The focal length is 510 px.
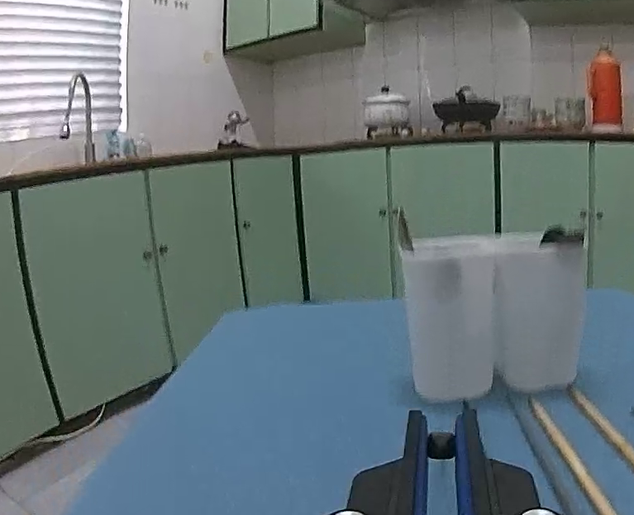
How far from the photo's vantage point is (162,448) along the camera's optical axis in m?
0.357

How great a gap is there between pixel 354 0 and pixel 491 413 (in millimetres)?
2258

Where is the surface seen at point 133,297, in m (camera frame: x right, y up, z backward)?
(-0.606, -0.117, -1.580)

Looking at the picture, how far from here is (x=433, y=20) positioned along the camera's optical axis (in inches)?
92.54

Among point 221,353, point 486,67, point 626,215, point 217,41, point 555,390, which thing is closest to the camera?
point 555,390

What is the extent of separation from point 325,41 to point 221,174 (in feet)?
3.514

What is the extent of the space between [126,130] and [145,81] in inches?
9.97

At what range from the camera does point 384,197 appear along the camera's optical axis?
2109mm

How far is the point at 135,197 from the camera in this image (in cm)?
157.2

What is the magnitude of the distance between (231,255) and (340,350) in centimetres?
151.2

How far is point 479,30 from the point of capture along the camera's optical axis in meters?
2.232

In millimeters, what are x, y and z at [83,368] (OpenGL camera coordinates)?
(-735, -316, -1424)

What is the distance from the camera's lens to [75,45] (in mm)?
1850

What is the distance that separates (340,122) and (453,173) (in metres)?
1.007

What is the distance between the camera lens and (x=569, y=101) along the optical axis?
1.692m

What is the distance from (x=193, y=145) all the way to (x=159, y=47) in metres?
0.525

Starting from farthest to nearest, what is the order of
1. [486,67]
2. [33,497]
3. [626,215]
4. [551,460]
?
[486,67] > [626,215] > [33,497] > [551,460]

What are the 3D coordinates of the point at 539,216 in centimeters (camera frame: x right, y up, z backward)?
(82.1, 16.1, -176.0)

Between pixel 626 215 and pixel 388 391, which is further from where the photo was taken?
pixel 626 215

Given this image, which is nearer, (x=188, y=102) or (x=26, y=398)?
(x=26, y=398)

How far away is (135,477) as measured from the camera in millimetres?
320

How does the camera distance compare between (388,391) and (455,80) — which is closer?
(388,391)

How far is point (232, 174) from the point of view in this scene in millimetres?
1983
